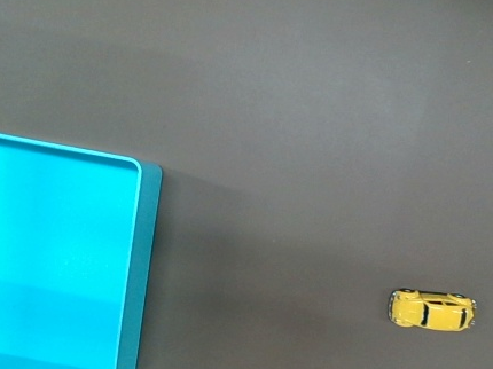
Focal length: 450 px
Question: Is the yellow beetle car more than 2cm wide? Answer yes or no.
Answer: Yes.

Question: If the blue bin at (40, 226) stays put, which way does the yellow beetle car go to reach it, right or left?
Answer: Left.

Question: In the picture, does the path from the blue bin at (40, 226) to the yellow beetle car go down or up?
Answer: Down.

